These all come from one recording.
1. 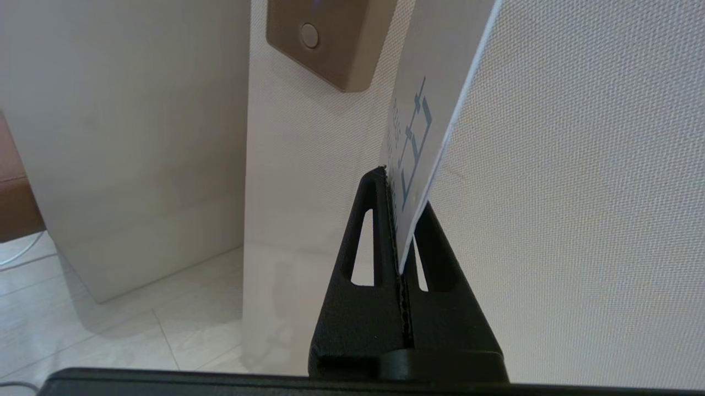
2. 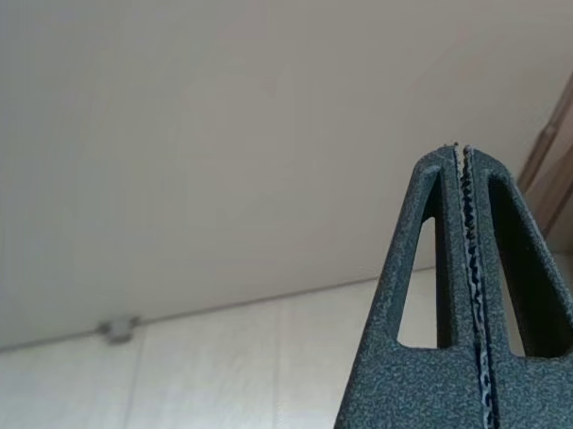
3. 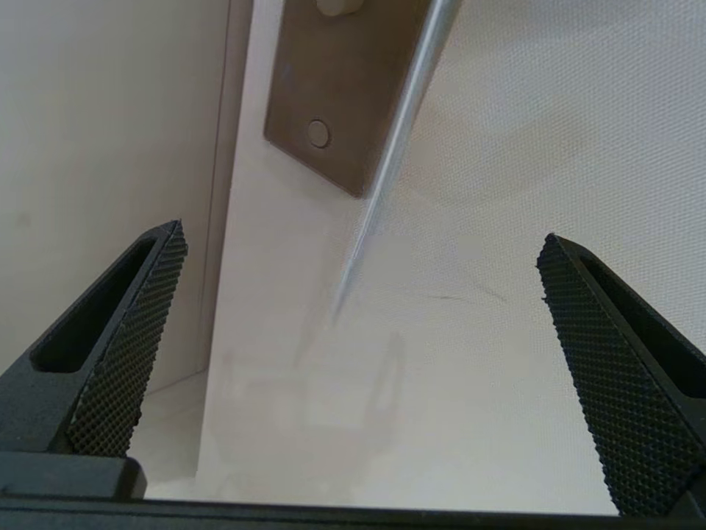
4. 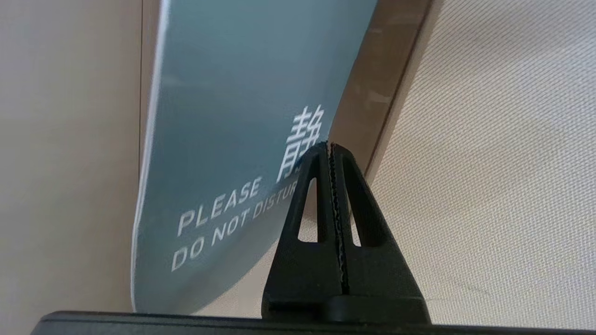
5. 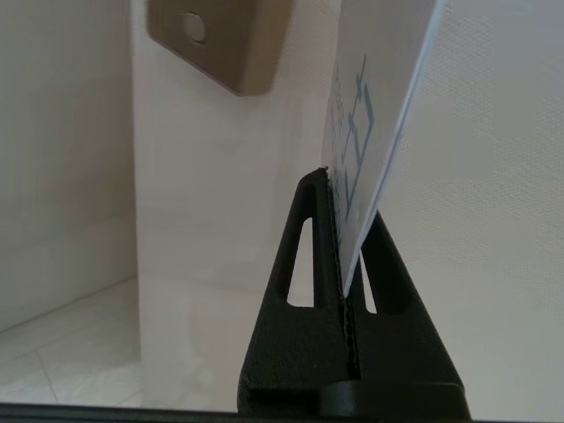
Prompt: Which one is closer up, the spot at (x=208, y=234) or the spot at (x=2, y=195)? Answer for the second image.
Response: the spot at (x=2, y=195)

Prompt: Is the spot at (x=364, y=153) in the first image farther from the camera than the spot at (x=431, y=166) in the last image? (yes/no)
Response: yes

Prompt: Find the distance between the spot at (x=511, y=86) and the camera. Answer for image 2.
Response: approximately 27.8 inches

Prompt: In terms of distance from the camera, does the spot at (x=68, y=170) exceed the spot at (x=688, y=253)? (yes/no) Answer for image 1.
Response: yes

